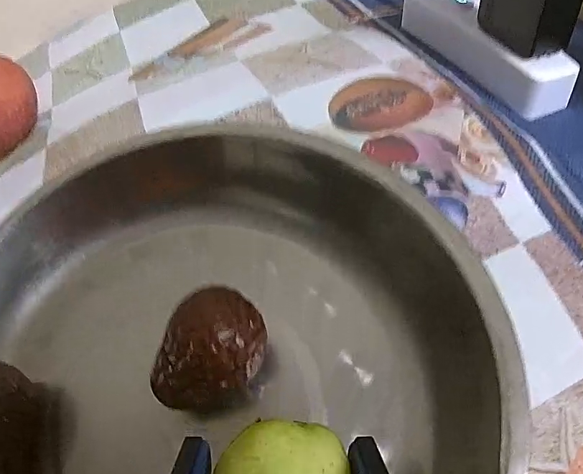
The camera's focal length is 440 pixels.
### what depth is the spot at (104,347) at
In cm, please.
16.6 cm

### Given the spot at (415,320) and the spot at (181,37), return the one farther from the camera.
the spot at (181,37)

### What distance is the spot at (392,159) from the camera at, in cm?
19.2 cm

